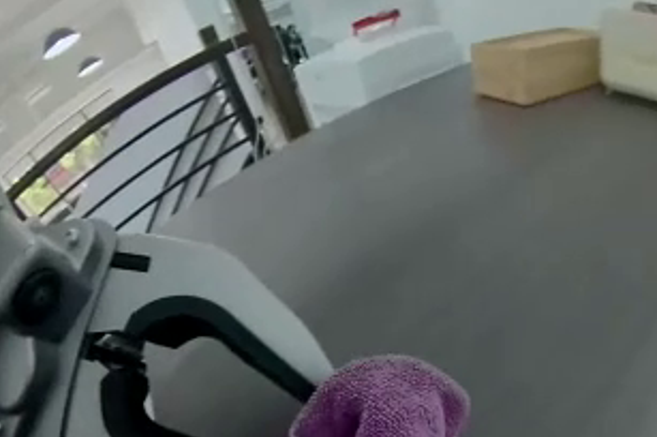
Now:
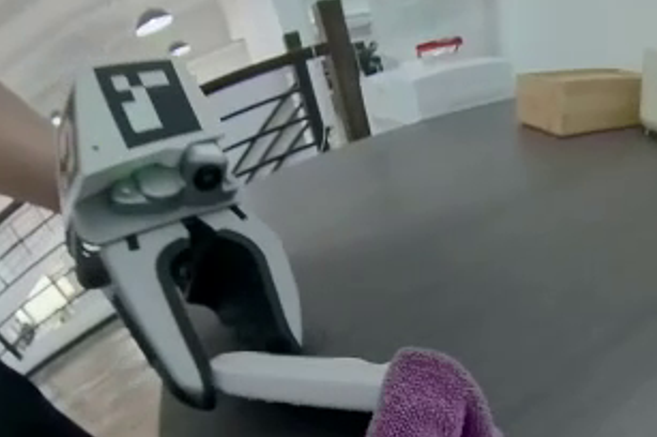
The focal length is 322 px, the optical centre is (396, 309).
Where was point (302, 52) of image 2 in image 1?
[221, 46]
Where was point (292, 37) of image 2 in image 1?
[207, 32]
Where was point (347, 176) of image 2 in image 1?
[298, 175]
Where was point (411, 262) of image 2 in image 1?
[414, 276]
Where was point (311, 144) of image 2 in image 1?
[244, 140]
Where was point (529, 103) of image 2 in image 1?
[487, 74]
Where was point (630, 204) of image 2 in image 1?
[617, 177]
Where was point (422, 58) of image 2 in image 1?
[359, 36]
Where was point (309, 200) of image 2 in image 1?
[271, 213]
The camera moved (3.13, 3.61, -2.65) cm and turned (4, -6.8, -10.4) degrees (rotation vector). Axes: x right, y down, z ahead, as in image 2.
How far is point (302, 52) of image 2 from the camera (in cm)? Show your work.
Same point in image 1: (221, 46)
Lens distortion: too large to triangulate
Depth by eye ≈ 154.1 cm
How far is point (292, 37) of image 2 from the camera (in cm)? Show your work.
Same point in image 1: (207, 32)
Lens distortion: too large to triangulate
Depth by eye ≈ 212.6 cm
